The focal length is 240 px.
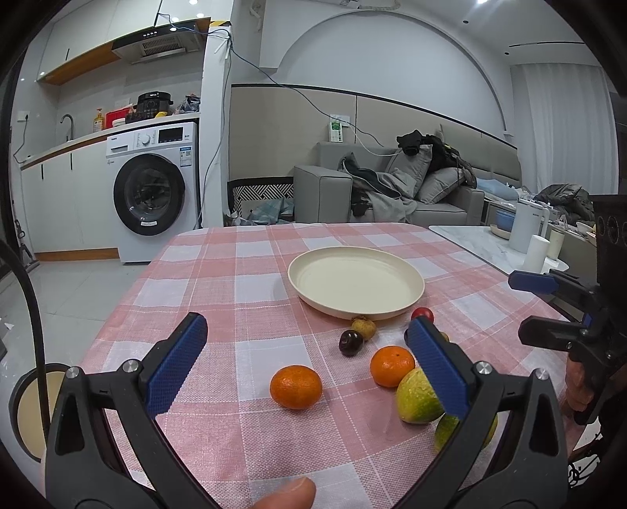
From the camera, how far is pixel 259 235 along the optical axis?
0.647 metres

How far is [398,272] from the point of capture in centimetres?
44.3

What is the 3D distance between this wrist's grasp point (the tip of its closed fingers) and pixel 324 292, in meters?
0.266

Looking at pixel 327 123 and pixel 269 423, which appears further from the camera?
pixel 327 123

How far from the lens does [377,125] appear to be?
7.054 feet

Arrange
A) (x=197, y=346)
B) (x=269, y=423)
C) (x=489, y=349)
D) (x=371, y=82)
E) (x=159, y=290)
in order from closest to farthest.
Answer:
(x=197, y=346)
(x=269, y=423)
(x=489, y=349)
(x=159, y=290)
(x=371, y=82)

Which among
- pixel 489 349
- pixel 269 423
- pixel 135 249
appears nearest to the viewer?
pixel 269 423

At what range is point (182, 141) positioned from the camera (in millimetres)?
1322

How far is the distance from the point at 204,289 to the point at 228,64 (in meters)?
1.789

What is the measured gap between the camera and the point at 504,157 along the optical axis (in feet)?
8.566

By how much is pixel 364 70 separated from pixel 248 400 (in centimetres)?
267.8

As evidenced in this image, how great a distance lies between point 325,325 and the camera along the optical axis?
1.053 ft

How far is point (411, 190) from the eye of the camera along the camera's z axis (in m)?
1.721

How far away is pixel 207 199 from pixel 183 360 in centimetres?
167.9

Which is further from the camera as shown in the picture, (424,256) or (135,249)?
(135,249)

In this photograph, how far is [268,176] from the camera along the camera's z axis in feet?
6.934

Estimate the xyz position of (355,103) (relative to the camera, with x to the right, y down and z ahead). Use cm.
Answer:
(47.1, -140.7, 203.2)

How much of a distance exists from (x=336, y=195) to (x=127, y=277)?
1650 millimetres

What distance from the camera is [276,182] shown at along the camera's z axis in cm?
213.1

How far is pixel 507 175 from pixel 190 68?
14.318 ft

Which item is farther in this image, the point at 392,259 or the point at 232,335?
the point at 392,259

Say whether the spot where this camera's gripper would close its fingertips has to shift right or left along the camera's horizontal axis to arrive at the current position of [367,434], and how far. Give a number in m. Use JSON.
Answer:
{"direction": "right", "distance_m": 0.055}

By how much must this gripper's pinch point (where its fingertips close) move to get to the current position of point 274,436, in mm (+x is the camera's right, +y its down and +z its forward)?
(-30, 135, 33)

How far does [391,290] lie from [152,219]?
160.6 cm

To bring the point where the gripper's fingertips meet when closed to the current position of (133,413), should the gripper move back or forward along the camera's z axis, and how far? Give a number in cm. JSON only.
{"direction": "back", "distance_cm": 8.8}

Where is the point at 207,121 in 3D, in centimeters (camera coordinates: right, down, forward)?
(-68.2, -85.3, 138.5)

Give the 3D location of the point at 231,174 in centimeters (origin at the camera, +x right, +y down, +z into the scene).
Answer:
(-68.2, -64.6, 203.1)
